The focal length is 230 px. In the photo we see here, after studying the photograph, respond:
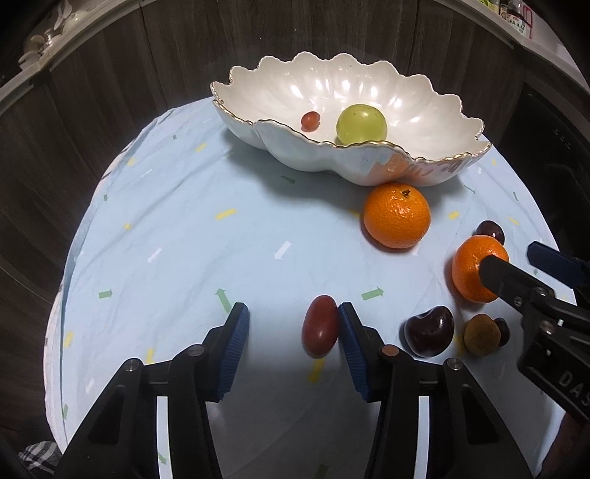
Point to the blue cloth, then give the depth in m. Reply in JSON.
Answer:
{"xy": [177, 236], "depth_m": 0.155}

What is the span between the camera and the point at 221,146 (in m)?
0.212

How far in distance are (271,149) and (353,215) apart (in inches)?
3.01

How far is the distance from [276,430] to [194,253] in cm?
12.4

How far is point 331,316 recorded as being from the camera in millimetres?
112

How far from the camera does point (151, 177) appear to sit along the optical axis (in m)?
0.192

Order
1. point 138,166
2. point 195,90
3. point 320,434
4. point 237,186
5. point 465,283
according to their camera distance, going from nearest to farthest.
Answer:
point 320,434
point 465,283
point 237,186
point 138,166
point 195,90

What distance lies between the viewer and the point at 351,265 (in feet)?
0.469

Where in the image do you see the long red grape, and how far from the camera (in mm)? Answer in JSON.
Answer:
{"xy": [320, 325], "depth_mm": 109}

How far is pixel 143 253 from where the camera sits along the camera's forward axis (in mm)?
147

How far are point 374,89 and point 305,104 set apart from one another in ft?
0.360

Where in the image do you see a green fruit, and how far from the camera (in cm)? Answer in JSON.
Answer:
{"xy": [361, 123], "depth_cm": 16.8}

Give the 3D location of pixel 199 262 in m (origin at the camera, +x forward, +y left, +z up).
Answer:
(0.144, 0.062, -0.008)

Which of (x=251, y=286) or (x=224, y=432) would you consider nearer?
(x=224, y=432)

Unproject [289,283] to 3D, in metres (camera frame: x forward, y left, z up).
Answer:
(0.137, 0.002, -0.020)

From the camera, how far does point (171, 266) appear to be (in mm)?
142

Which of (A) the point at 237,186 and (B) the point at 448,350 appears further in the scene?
(A) the point at 237,186

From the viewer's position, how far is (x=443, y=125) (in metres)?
0.198

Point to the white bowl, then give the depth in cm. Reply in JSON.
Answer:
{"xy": [424, 111], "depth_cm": 22.0}

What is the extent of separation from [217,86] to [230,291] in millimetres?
193

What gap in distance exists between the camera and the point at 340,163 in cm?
13.1
